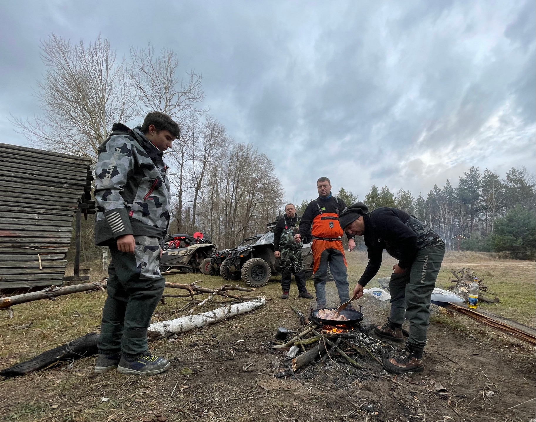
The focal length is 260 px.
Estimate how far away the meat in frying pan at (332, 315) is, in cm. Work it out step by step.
Edges: (316, 315), (348, 319)
Physical size ≈ 37.9 cm
Apparent size = √((348 − 316)² + (319 − 315)²) = 32 px
Depth = focal length × physical size / apparent size = 260 × 37.9 / 32 = 307.9 cm
